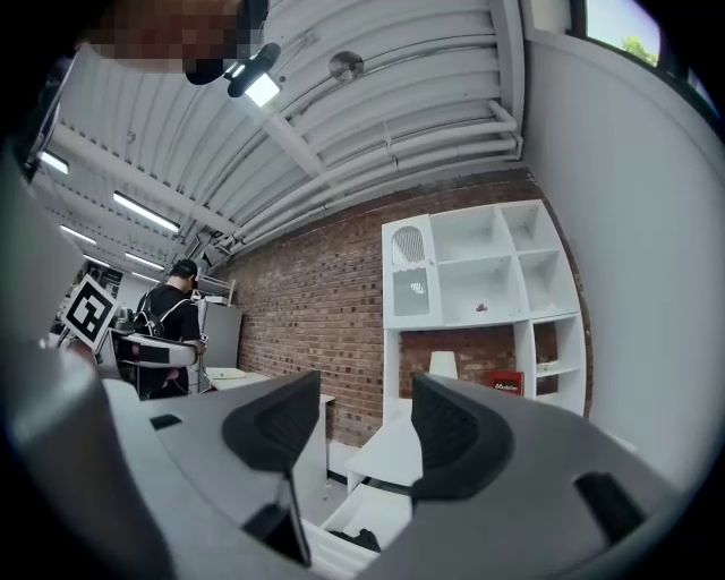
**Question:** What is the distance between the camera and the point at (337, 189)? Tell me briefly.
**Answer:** In this image, the depth of the point at (337, 189) is roughly 4.9 ft.

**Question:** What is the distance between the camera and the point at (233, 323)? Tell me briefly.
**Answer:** In this image, the depth of the point at (233, 323) is roughly 6.5 ft.

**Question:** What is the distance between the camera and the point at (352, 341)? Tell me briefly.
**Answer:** In this image, the depth of the point at (352, 341) is roughly 4.3 ft.

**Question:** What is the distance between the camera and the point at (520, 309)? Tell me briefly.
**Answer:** In this image, the depth of the point at (520, 309) is roughly 2.2 ft.

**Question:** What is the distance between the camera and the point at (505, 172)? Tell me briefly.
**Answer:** In this image, the depth of the point at (505, 172) is roughly 3.6 ft.

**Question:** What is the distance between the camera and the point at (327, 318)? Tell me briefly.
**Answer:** In this image, the depth of the point at (327, 318) is roughly 4.8 ft.

